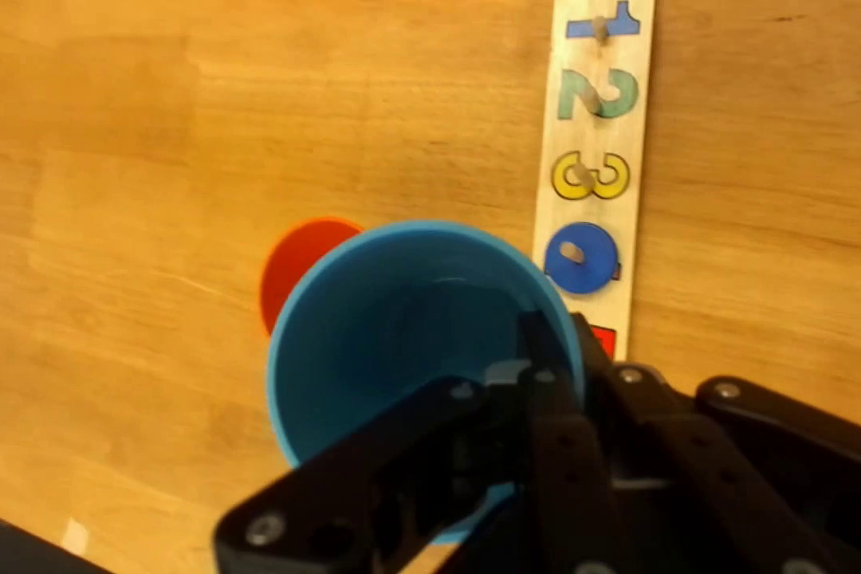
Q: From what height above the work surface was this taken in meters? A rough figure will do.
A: Roughly 0.33m
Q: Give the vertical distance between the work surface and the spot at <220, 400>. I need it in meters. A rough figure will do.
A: Roughly 0.00m
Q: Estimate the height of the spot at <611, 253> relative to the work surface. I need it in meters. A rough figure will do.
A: Roughly 0.02m
